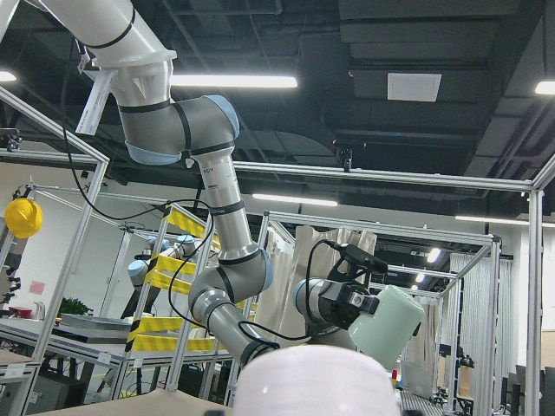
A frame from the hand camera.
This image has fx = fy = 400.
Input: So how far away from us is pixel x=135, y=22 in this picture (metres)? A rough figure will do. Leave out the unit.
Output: 0.8
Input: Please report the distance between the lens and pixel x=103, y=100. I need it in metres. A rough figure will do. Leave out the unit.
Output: 0.8
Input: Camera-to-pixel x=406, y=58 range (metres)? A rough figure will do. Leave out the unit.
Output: 4.0
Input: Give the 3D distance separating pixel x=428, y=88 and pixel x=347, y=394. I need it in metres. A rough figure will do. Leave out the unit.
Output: 4.6
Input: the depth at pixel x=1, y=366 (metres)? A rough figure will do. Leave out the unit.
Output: 1.5
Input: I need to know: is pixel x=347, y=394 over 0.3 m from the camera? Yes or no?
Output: No
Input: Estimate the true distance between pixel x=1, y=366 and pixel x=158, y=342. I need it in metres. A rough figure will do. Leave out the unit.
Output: 1.1
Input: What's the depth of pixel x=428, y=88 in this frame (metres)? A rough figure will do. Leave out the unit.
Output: 4.3
